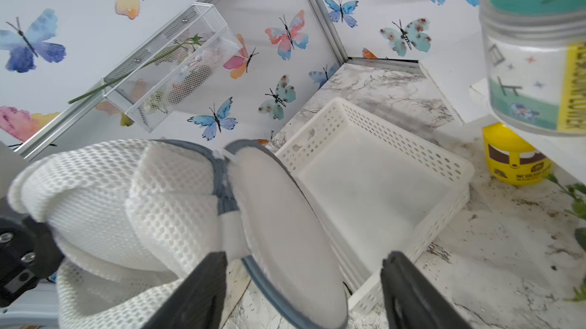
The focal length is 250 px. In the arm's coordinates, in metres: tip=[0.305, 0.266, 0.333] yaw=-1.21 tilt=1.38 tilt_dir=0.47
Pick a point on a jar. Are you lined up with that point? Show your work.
Jar: pixel (563, 9)
Going straight down, the gripper lands: below the image
Error right in the image ≈ 0.148 m
Error up in the image ≈ 0.090 m
Image right, in the arm's axes = (cos(yaw), sin(yaw)) = (cos(-1.21), sin(-1.21)) = (0.353, -0.936)
Image up, in the arm's axes = (-sin(yaw), cos(yaw)) = (0.936, 0.353)
Move = error right × image right + error up × image up = 0.148 × (0.353, -0.936) + 0.090 × (0.936, 0.353) = (0.136, -0.107) m
New position = tip + move = (0.305, 0.266) + (0.136, -0.107) = (0.441, 0.159) m
Length of the move = √(0.136² + (-0.107)²) = 0.173 m
Lined up (within 0.02 m)? 0.173 ≥ 0.02, so no
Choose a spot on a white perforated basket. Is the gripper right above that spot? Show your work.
White perforated basket: pixel (385, 187)
Going straight down, the gripper lands: below the image
Error right in the image ≈ 0.007 m
Error up in the image ≈ 0.254 m
Image right, in the arm's axes = (cos(yaw), sin(yaw)) = (cos(-1.21), sin(-1.21)) = (0.353, -0.936)
Image up, in the arm's axes = (-sin(yaw), cos(yaw)) = (0.936, 0.353)
Move = error right × image right + error up × image up = 0.007 × (0.353, -0.936) + 0.254 × (0.936, 0.353) = (0.240, 0.083) m
New position = tip + move = (0.305, 0.266) + (0.240, 0.083) = (0.545, 0.349) m
Length of the move = √(0.240² + 0.083²) = 0.254 m
Lined up (within 0.02 m)? 0.254 ≥ 0.02, so no
